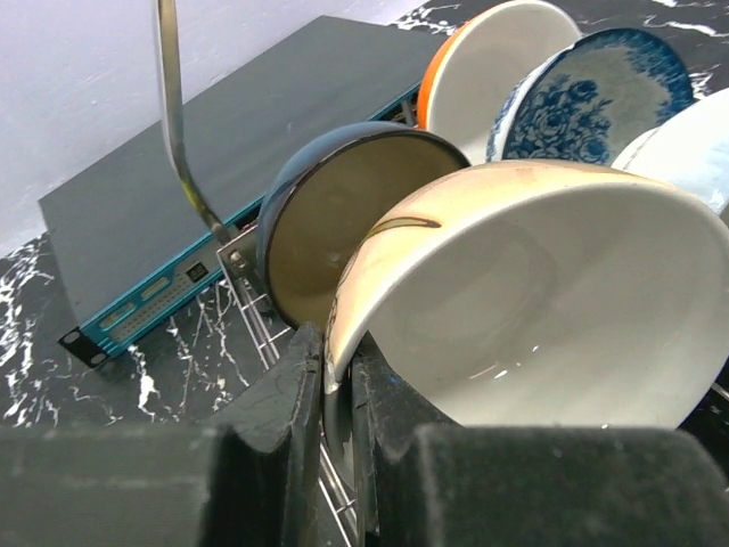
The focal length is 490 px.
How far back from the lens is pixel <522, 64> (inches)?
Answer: 11.7 inches
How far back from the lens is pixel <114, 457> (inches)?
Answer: 1.2 inches
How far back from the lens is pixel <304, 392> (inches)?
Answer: 3.6 inches
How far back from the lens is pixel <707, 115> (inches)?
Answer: 7.4 inches
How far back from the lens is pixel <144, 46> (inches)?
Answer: 23.2 inches
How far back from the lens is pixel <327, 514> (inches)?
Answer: 10.5 inches
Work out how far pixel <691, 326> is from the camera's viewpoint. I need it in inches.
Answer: 5.7 inches
